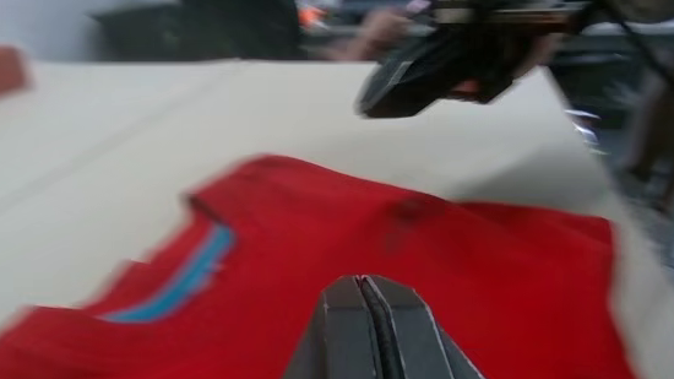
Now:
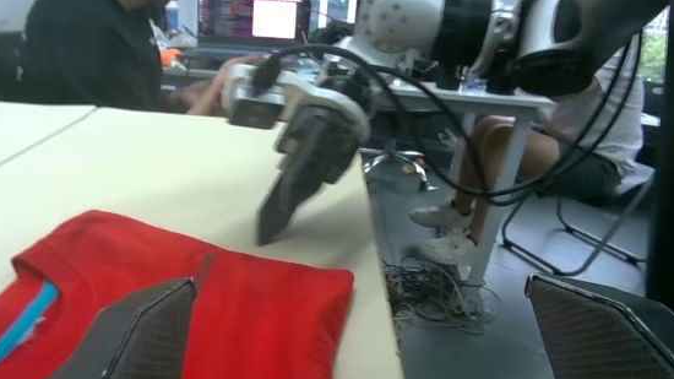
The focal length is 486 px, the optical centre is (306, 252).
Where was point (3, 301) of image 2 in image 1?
[171, 243]
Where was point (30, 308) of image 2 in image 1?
[200, 253]
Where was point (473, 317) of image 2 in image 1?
hidden
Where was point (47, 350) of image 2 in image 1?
[225, 301]
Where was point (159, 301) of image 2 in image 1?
on the gripper
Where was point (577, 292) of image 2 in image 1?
on the gripper
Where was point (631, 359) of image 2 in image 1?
on the gripper
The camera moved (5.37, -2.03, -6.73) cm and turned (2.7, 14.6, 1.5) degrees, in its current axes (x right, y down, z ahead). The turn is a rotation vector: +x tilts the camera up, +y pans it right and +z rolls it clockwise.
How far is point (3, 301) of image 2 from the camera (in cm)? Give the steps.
Match in image 1: (171, 243)
Lens distortion: small
With the camera's turn undone = (171, 243) rotated by (-2.7, -14.6, -1.5) degrees = (24, 272)
Parallax in y = 272 - 301 = -29 px
Pixels from centre = 272 - 252 = 20 px
Depth = (focal length × move down - pixels from centre × move ahead) / parallax = (486 × (-2.03) - 20 × (-6.73)) / (-29) = (-986.58 - (-134.6)) / (-29) = -851.98 / (-29) = 29.4 cm
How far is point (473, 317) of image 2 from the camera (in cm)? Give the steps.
Match in image 1: hidden, so can't triangulate
Estimated depth ≈ 144.5 cm
